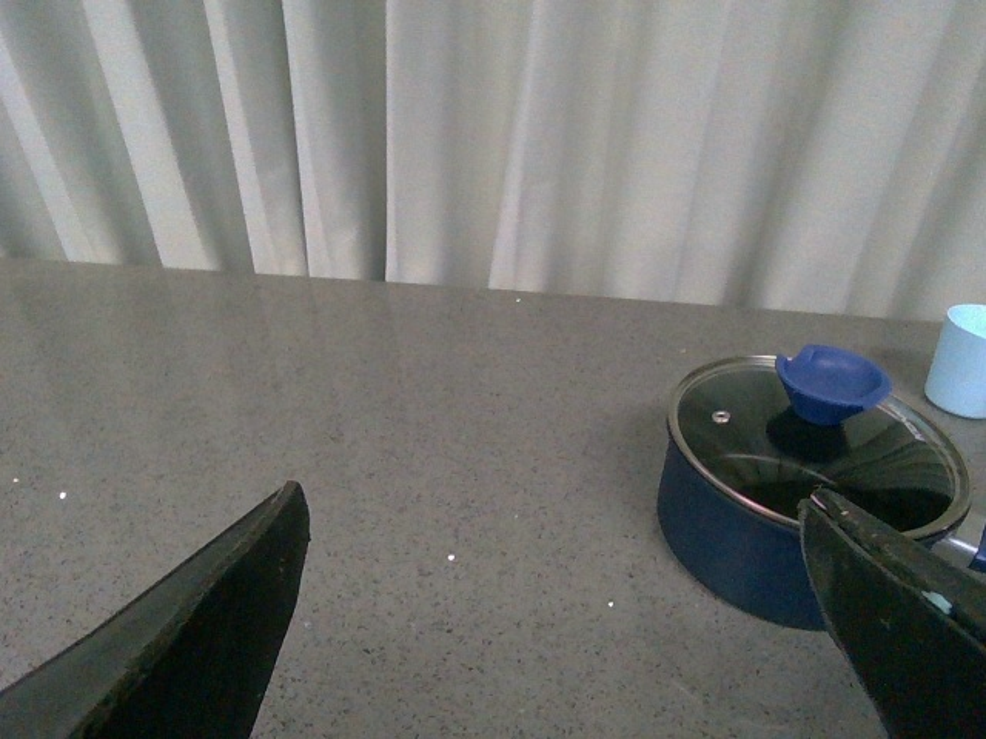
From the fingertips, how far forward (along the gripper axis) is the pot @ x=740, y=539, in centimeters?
17cm
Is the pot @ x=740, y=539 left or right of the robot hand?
right
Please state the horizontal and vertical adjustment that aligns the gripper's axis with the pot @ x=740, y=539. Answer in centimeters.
13cm to the right, 18cm down
